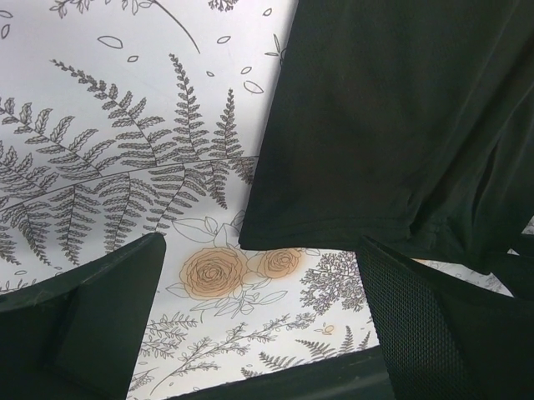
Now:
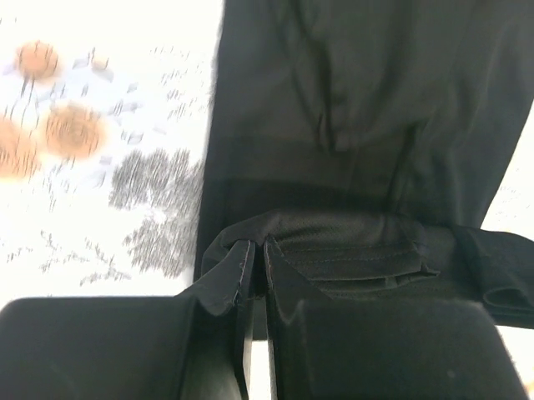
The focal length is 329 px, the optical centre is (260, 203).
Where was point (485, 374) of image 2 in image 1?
on the gripper
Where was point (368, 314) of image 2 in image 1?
on the gripper
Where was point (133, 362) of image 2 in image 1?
on the gripper
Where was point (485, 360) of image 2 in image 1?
on the gripper
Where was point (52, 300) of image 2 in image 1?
on the gripper
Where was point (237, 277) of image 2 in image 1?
on the gripper
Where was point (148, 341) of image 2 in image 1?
on the gripper
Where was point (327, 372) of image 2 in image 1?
on the gripper
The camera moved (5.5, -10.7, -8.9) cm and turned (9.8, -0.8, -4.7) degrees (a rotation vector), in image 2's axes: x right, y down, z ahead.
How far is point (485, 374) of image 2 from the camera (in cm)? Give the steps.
Match in image 1: it moves with the camera, so can't triangulate
Estimated depth ≈ 2.9 cm
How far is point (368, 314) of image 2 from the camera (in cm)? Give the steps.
Match in image 1: it moves with the camera, so can't triangulate
Estimated depth ≈ 3.3 cm
